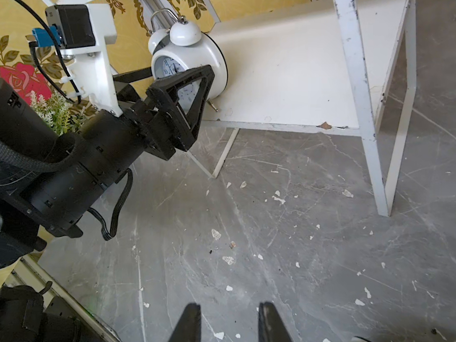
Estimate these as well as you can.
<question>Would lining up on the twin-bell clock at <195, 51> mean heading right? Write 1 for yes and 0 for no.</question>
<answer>0</answer>
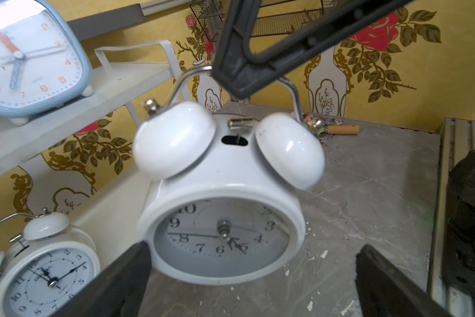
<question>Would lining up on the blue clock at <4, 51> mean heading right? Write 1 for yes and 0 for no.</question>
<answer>0</answer>
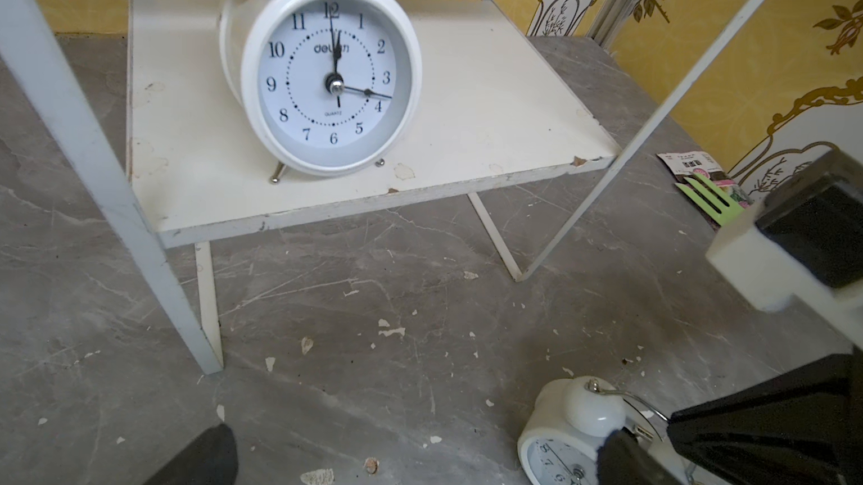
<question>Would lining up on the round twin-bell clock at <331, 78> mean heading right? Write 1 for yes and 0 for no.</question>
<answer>0</answer>
